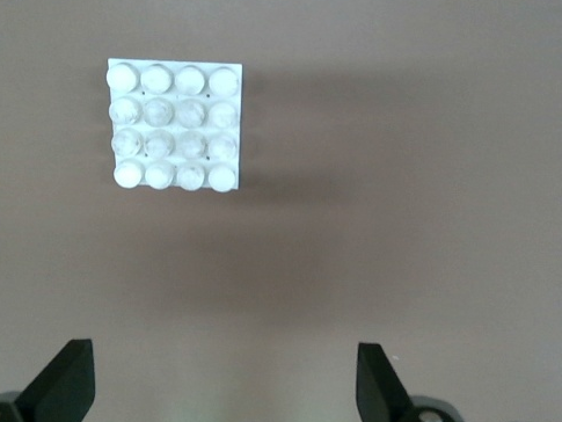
Operator: How far into the scene is the spot at (233, 335), counting from the camera?
A) 0.782 metres
B) 0.551 metres
Robot: B
Operator: Next, the distance between the spot at (378, 180) and the spot at (541, 291).
A) 0.244 metres
B) 0.150 metres
Robot: A
Operator: Depth-wise, the spot at (322, 89) or the spot at (559, 293): which comes first?
A) the spot at (322, 89)
B) the spot at (559, 293)
Robot: A
Operator: What distance separates the spot at (250, 43) from the camera?
A) 1.591 metres
B) 1.014 metres
C) 0.647 metres
D) 0.412 metres
Robot: D
Operator: I'd like the distance from the camera to the spot at (378, 180).
A) 0.336 metres
B) 0.472 metres
C) 0.239 metres
Robot: B
Operator: Distance between the spot at (233, 335) and the spot at (322, 89) please
A) 0.158 metres
B) 0.081 metres
C) 0.310 metres
Robot: C
Operator: Range to the spot at (541, 291)?
A) 0.329 metres
B) 0.535 metres
C) 1.419 metres
D) 0.872 metres
Robot: B
Operator: Judge whether the spot at (503, 172) lies more than 0.3 metres away from the camera.
A) No
B) Yes
Robot: B
